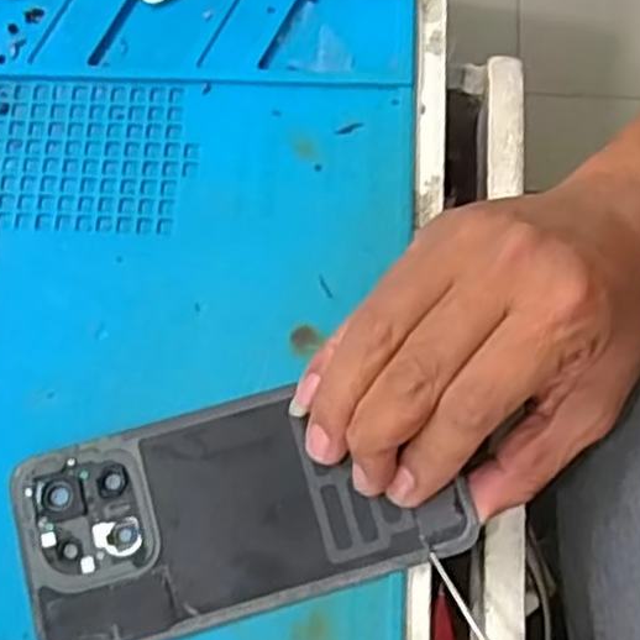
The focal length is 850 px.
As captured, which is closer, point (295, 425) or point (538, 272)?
point (538, 272)

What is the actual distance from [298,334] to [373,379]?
0.051 m

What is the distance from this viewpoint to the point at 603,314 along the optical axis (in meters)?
0.268

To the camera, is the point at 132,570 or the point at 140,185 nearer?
the point at 132,570

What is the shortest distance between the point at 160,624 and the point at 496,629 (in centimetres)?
12.5

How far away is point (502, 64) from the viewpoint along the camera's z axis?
37.7 centimetres

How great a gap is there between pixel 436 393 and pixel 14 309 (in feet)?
0.553

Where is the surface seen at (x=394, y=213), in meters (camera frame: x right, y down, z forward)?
(0.030, -0.043, 0.337)

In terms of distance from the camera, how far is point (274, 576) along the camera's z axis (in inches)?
12.08

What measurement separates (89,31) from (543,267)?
21.7 centimetres

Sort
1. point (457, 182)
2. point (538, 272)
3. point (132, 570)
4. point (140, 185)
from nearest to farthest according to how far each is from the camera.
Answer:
point (538, 272) → point (132, 570) → point (140, 185) → point (457, 182)

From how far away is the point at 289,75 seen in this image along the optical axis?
1.145 feet

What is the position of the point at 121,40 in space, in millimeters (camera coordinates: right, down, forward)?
(-84, -119, 357)

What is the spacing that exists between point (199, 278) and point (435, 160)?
10.7 centimetres

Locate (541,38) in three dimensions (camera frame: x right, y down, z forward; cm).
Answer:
(30.3, -38.6, 116.0)

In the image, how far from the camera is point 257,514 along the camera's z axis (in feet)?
1.024

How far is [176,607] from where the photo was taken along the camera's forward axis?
30.2 cm

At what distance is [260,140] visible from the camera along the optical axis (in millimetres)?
347

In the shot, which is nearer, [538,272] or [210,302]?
[538,272]

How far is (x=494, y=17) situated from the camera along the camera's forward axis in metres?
1.148

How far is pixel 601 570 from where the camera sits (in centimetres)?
34.7

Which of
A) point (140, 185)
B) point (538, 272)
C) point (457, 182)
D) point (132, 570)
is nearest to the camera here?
point (538, 272)

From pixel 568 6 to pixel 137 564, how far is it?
1.281m
